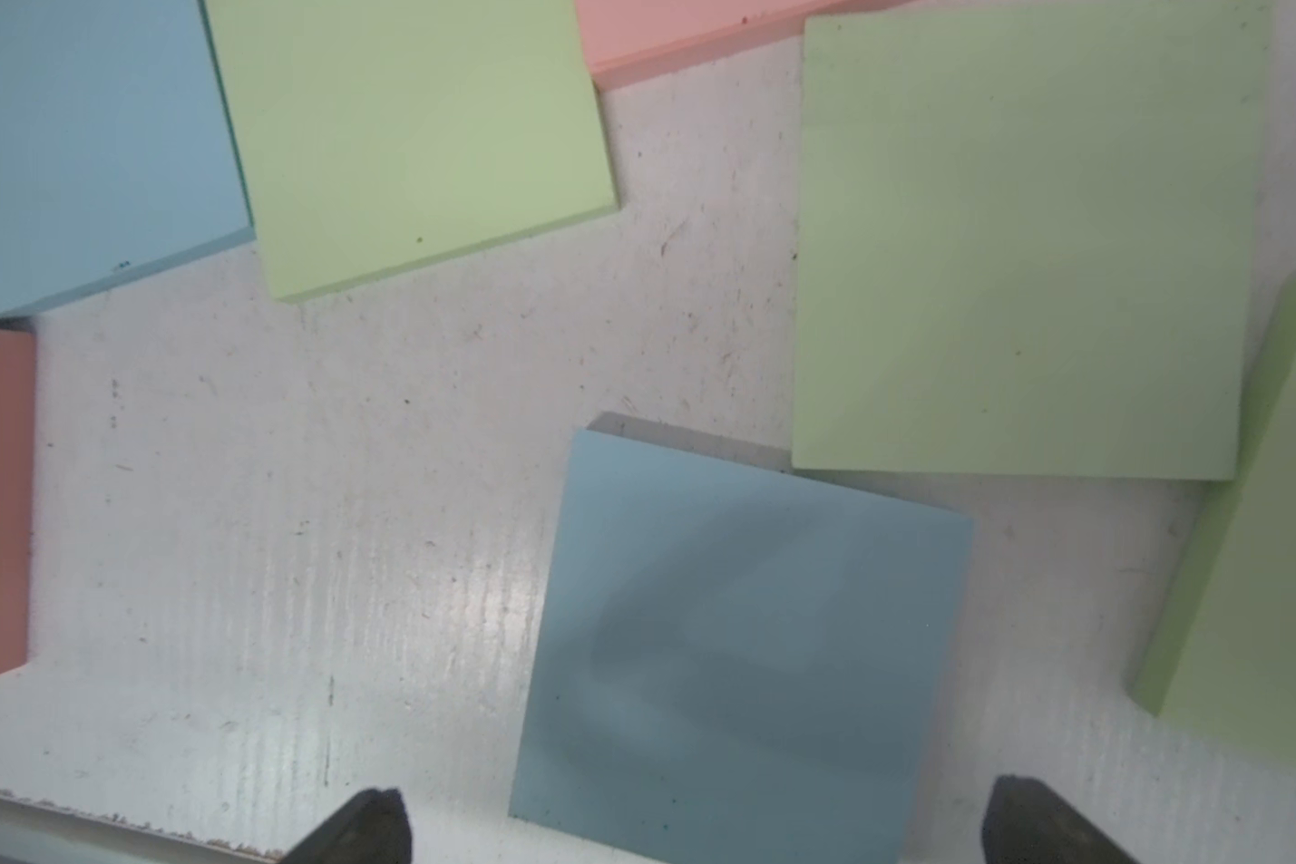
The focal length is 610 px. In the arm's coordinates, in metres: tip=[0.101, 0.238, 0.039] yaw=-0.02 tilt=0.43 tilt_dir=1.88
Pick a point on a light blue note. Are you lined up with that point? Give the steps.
Light blue note: at (754, 599)
Going straight down, the gripper lands at: (686, 736)
Error right in the picture ~ 0.013 m
Error up in the picture ~ 0.024 m
Picture right, in the arm's axes = (cos(yaw), sin(yaw)) = (cos(-0.02), sin(-0.02)) = (1.000, -0.020)
Picture up, in the arm's axes = (-sin(yaw), cos(yaw)) = (0.020, 1.000)
Move = error right * picture right + error up * picture up = 0.013 * (1.000, -0.020) + 0.024 * (0.020, 1.000) = (0.013, 0.024) m
Target = tip + move = (0.101, 0.238) + (0.013, 0.024) = (0.114, 0.262) m
Length of the move = sqrt(0.013**2 + 0.024**2) = 0.027 m
Lined up (within 0.02 m)? 0.027 >= 0.02, so no
